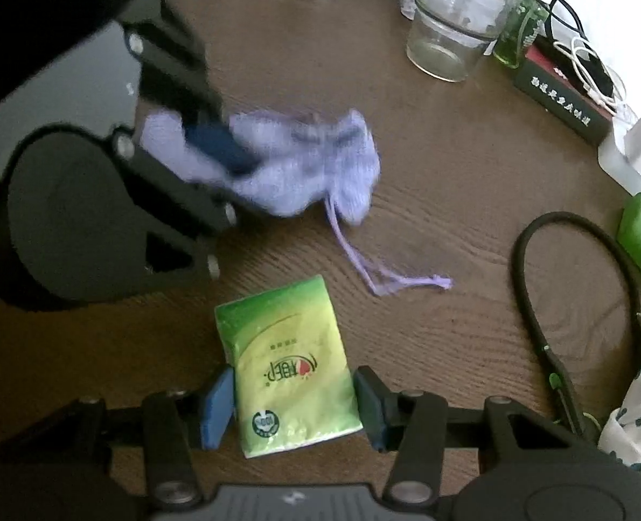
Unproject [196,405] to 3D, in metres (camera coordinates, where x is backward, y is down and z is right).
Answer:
(-0.098, 0.038, -0.033)

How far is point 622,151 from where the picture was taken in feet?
0.935

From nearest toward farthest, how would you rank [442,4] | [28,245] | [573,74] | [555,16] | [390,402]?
1. [28,245]
2. [390,402]
3. [442,4]
4. [555,16]
5. [573,74]

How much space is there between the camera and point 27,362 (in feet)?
0.500

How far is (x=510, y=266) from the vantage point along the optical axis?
22.9cm

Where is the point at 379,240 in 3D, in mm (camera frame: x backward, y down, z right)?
(-219, -11, 33)

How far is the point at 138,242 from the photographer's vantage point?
99 mm

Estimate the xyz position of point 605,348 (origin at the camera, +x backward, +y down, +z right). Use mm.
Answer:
(-215, 56, 193)

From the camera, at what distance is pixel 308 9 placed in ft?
1.109

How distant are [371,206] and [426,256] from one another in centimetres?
4.2

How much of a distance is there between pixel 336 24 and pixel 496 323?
0.966ft

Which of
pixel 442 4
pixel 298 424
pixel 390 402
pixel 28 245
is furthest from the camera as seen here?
pixel 442 4

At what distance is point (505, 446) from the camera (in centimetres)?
6.7

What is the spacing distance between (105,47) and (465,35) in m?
0.272

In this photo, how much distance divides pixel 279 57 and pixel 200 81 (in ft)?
0.593

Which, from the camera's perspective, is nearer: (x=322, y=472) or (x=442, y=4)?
(x=322, y=472)

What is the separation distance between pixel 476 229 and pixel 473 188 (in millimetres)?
33

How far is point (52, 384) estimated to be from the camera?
151 mm

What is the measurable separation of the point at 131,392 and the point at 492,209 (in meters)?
0.237

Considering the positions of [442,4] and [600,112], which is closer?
[442,4]

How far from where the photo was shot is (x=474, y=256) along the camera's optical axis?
0.743 feet

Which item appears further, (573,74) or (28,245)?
(573,74)

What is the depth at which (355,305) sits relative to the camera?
0.198 meters
